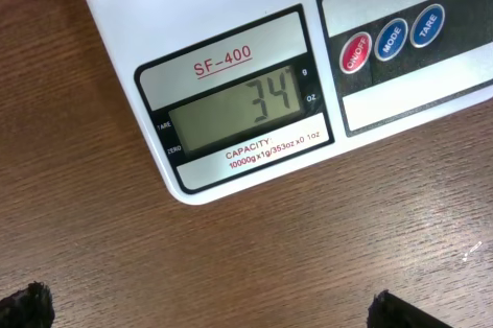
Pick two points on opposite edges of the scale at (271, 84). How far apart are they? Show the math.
Real span ≈ 14.7 cm
Edge pixels: (130, 102), (479, 102)
Span in pixels = 479 - 130 = 349 px
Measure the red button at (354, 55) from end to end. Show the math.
Real span ≈ 1.6 cm
Edge pixels: (346, 72), (365, 33)
Span in pixels = √((365 - 346)² + (72 - 33)²) = 43 px
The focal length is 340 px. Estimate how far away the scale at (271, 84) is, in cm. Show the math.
Depth = focal length · real span / span in pixels = 340 · 14.7 / 349 = 14.3 cm
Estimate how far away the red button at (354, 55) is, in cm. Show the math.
Depth = focal length · real span / span in pixels = 340 · 1.6 / 43 = 12.7 cm
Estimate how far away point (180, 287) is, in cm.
17.7
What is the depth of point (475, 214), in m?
0.17
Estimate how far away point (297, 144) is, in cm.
14.5
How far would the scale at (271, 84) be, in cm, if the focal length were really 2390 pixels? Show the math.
Depth = focal length · real span / span in pixels = 2390 · 14.7 / 349 = 100.7 cm
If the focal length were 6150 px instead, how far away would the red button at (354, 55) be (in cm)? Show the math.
Depth = focal length · real span / span in pixels = 6150 · 1.6 / 43 = 228.8 cm
